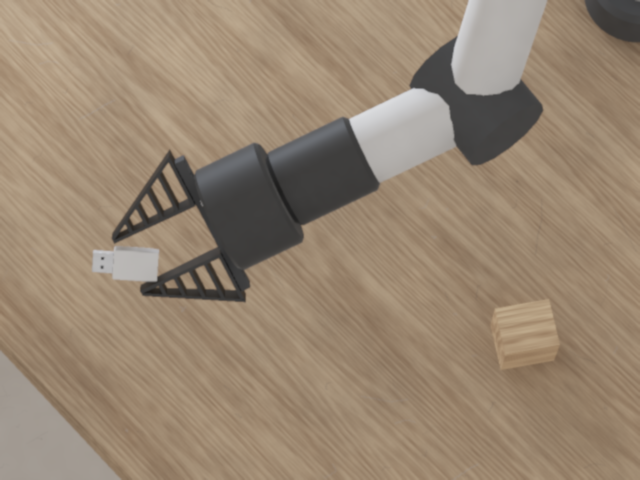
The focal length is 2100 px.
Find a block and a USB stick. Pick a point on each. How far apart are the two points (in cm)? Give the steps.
Block: at (524, 334), depth ≈ 128.8 cm
USB stick: at (127, 263), depth ≈ 120.5 cm
Offset in the image plane ≈ 24.0 cm
Depth offset = 128.8 − 120.5 = 8.3 cm
Total distance = √(offset in the image plane² + depth offset²) = √(24.0² + 8.3²) = 25.4 cm
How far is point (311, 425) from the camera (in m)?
1.300
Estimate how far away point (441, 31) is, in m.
1.397
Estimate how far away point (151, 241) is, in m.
1.342
